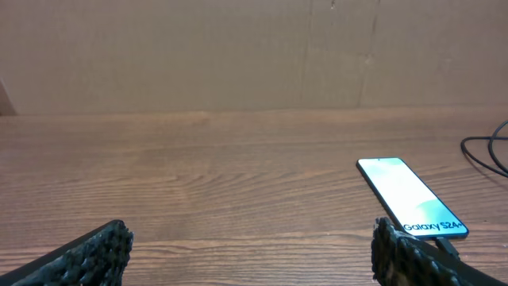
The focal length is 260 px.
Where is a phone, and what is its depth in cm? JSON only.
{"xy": [422, 215], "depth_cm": 31.6}
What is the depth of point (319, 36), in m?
0.556
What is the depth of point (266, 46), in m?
0.560
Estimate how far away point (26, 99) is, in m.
0.585
